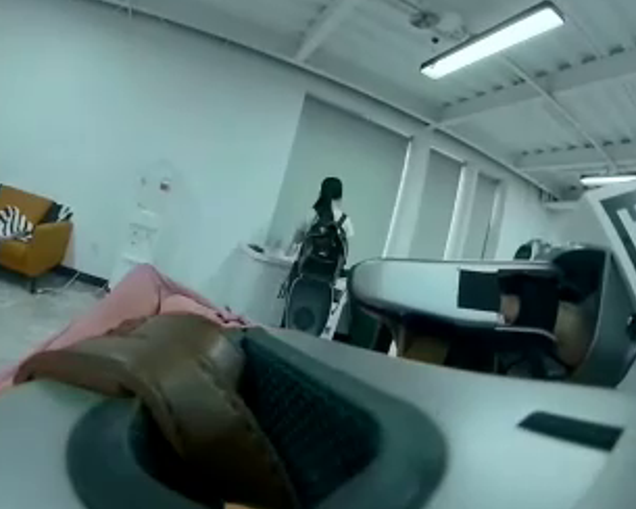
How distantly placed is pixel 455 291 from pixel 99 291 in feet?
9.574

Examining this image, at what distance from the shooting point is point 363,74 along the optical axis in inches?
119.43

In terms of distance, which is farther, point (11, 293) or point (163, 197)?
point (163, 197)

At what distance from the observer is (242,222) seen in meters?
2.870

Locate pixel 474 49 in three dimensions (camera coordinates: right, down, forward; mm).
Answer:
(1131, -1292, 1809)

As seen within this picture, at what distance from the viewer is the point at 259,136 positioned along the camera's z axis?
110.28 inches

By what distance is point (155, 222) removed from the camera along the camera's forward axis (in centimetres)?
225.5

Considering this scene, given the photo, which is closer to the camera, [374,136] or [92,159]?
[92,159]

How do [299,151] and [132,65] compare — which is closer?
[132,65]

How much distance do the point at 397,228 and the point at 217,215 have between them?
2137 mm

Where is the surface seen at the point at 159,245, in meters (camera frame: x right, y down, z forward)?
(-1.386, -0.040, 2.563)

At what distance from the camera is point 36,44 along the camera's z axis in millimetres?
1668

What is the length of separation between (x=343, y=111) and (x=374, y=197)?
1.021 meters

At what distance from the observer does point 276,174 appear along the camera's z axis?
2.941 meters

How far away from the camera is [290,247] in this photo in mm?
3108

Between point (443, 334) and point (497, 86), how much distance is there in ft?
11.476

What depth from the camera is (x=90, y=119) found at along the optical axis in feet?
6.814

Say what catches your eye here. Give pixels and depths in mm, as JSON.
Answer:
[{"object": "seat", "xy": [115, 297], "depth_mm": 683}, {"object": "orange sofa", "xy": [44, 253], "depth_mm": 1830}]
